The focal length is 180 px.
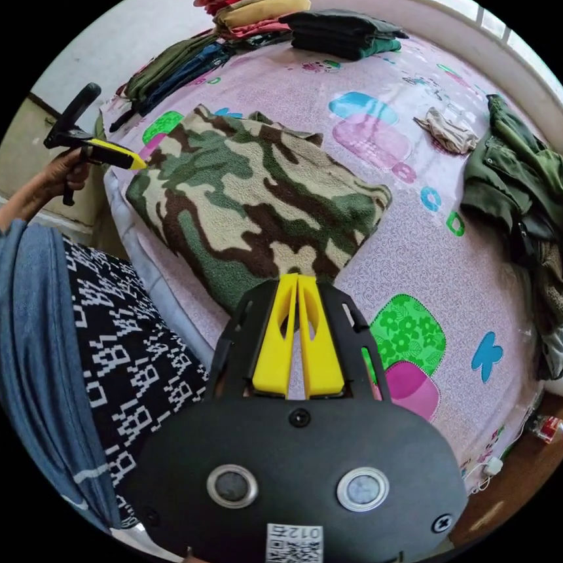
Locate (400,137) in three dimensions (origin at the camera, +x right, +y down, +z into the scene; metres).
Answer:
(0.250, -0.307, 0.263)

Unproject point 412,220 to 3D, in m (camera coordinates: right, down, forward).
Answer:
(0.223, -0.104, 0.252)

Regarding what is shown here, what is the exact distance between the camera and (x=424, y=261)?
0.800ft

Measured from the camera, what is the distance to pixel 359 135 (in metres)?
0.279

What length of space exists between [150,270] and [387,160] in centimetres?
50.8

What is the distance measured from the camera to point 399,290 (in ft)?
0.817

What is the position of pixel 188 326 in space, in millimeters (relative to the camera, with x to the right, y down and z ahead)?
(-157, 76, 285)

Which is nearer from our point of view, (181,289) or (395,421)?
(395,421)

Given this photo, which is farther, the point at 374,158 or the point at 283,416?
the point at 374,158

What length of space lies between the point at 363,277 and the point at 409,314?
9.8 cm

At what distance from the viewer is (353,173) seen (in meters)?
0.250

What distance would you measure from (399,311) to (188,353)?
0.337 m

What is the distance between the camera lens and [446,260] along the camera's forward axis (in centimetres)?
23.6

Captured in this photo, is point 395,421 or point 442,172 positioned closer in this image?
point 395,421

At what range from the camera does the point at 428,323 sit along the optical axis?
235 mm

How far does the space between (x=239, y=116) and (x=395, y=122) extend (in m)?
0.373

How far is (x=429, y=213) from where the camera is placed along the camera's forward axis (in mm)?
246

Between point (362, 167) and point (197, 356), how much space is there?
43.9 cm

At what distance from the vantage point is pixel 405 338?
240 millimetres

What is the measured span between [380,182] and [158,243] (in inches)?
16.98

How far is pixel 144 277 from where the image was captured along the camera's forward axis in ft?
1.046

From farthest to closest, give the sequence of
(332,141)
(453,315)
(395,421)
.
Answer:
(332,141)
(453,315)
(395,421)

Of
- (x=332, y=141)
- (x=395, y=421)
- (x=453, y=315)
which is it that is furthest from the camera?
(x=332, y=141)
